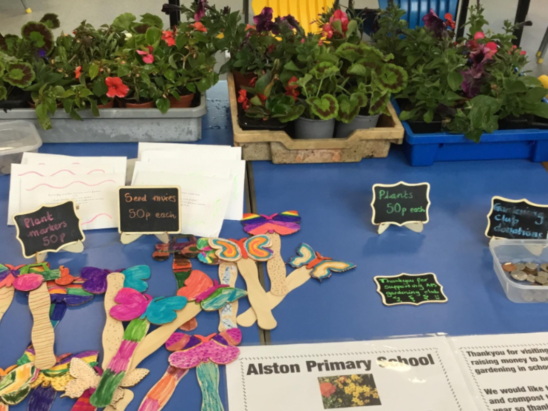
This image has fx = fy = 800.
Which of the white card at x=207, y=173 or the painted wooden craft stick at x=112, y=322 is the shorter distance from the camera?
The painted wooden craft stick.
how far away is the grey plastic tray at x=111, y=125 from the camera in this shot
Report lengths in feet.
About 5 feet.
